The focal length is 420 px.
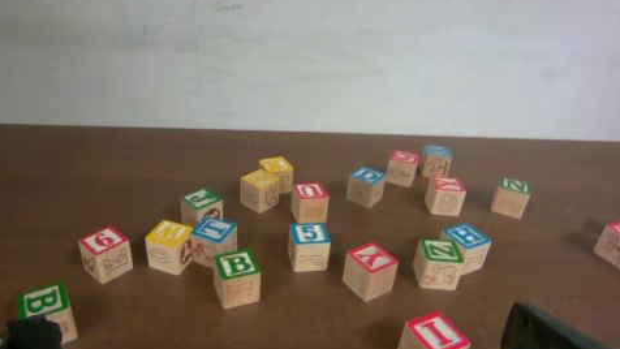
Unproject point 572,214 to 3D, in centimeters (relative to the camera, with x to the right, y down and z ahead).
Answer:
(28.5, 4.4, 48.8)

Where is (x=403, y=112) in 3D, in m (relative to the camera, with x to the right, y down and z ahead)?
(0.132, -0.089, 0.630)

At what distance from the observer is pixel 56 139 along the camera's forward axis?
0.544 meters

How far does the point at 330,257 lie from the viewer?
383mm

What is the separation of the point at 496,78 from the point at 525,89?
0.158 ft

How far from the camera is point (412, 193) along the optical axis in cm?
49.7

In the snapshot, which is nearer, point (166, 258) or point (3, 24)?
point (166, 258)

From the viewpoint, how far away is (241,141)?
0.585 meters

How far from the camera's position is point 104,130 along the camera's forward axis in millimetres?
581

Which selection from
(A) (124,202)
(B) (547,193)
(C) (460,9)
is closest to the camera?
(A) (124,202)

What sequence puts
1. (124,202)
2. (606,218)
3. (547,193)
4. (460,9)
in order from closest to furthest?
(124,202), (606,218), (547,193), (460,9)

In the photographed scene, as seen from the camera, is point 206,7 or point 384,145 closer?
point 206,7

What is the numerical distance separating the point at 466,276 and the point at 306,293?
0.144 meters

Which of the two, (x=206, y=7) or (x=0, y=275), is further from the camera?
(x=206, y=7)

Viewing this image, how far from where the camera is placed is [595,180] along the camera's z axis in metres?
0.568

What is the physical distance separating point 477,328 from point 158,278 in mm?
253

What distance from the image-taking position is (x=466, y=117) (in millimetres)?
645

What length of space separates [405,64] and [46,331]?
57.8 centimetres

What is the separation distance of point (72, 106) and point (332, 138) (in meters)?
0.373

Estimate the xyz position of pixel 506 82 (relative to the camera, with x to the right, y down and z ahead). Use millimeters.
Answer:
(273, -129, 626)

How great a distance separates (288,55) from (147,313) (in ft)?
1.267

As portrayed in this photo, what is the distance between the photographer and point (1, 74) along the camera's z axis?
1.762 ft

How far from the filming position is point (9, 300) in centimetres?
30.0
